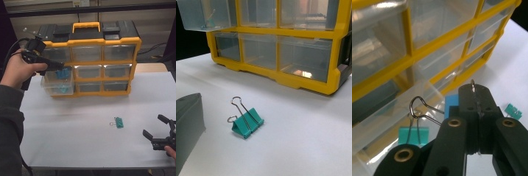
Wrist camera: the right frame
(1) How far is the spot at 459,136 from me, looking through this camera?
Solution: The estimated depth of the spot at 459,136 from the camera is 6.4 cm.
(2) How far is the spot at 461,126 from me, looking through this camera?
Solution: The estimated depth of the spot at 461,126 from the camera is 6.9 cm.
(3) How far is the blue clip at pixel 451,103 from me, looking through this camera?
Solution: The estimated depth of the blue clip at pixel 451,103 from the camera is 11.0 cm.
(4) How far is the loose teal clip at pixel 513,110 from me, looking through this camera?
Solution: The estimated depth of the loose teal clip at pixel 513,110 from the camera is 39.4 cm.
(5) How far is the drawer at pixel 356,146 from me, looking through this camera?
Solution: The estimated depth of the drawer at pixel 356,146 from the camera is 17.9 cm.
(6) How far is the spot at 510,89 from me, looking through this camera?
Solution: The estimated depth of the spot at 510,89 from the camera is 43.8 cm.
